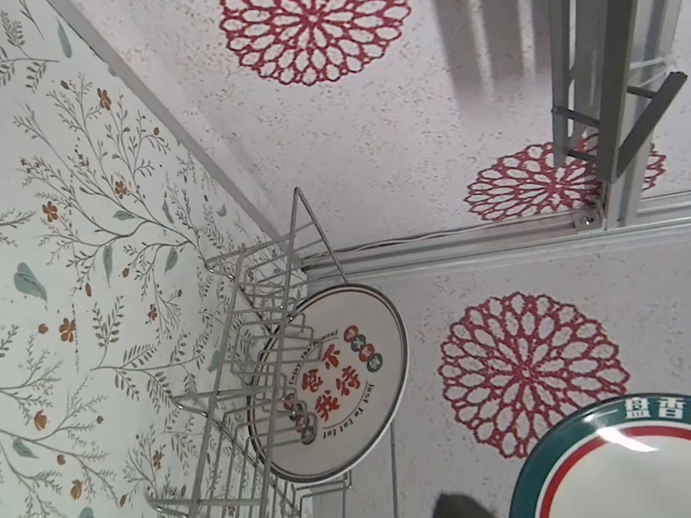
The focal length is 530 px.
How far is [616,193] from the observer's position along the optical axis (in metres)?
0.747

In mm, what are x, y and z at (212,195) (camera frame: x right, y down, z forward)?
(-155, -68, 593)

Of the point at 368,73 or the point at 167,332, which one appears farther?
the point at 368,73

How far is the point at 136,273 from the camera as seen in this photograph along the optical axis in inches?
17.00

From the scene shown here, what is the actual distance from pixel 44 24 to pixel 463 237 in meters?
0.662

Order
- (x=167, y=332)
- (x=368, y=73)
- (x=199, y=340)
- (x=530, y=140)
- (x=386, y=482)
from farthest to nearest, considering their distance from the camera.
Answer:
(x=386, y=482)
(x=530, y=140)
(x=368, y=73)
(x=199, y=340)
(x=167, y=332)

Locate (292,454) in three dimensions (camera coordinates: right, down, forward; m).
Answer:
(-0.059, 0.181, 0.546)

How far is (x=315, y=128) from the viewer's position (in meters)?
0.637

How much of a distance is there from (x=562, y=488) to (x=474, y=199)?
1.135 ft

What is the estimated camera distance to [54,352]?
0.328m

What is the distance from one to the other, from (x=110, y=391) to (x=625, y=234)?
0.701 metres

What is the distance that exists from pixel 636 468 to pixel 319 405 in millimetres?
399

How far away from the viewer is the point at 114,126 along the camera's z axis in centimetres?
42.9

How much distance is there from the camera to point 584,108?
1.483 feet

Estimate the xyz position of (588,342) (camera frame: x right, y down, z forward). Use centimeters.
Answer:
(29.0, 9.6, 81.1)

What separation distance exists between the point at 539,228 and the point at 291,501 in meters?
0.489

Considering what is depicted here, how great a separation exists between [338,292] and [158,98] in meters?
0.278

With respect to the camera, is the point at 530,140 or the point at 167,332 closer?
the point at 167,332

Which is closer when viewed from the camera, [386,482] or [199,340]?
[199,340]

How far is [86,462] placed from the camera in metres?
0.346

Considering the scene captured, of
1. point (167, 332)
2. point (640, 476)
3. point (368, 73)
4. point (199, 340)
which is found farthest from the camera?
point (640, 476)

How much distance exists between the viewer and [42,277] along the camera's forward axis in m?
0.326

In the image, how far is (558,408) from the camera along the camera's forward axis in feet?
2.595
